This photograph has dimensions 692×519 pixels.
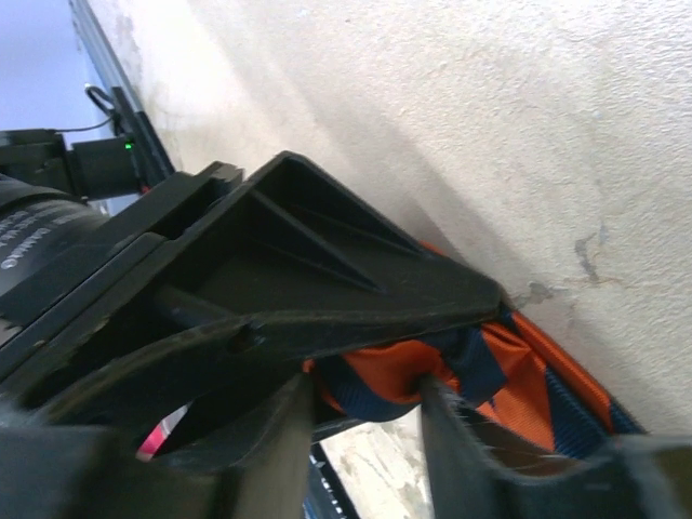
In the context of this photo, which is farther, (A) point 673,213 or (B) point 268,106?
(B) point 268,106

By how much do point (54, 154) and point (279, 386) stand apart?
0.448 meters

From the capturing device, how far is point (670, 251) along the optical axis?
100 mm

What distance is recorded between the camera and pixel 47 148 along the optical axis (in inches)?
18.18

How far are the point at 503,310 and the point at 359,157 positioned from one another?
8.8cm

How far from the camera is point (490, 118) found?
0.132 m

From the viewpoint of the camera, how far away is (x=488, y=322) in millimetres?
141

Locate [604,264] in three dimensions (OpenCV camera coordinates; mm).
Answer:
(65, 1, 114)

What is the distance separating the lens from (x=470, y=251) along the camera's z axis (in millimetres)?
153

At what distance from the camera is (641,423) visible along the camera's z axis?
0.382ft

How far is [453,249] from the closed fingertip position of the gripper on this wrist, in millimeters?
54

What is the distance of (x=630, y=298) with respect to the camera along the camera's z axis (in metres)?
0.111

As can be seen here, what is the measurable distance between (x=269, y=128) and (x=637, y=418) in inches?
8.49

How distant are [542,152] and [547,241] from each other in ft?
0.079

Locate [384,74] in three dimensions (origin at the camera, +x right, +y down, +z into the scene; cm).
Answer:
(1.4, -6.6, 16.6)

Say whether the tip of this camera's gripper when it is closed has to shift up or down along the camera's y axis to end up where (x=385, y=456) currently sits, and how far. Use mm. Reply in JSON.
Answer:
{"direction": "down", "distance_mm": 68}

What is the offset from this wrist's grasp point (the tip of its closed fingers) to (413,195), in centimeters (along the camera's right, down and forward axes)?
(1.9, -6.1, 2.5)

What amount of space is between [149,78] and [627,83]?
44.7cm

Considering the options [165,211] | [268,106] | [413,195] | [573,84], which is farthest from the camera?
[268,106]

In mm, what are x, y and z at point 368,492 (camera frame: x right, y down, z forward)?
(14, 141, 281)

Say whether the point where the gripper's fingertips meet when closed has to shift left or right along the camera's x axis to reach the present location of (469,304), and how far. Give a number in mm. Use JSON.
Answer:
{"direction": "right", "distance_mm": 30}

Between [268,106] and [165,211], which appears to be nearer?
[165,211]

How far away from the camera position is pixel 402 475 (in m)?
0.238

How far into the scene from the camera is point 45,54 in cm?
69.0

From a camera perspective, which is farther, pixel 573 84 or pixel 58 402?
pixel 573 84

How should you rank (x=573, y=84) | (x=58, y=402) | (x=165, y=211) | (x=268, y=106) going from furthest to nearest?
(x=268, y=106) > (x=165, y=211) > (x=573, y=84) > (x=58, y=402)

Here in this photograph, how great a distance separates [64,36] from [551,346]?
0.794 m
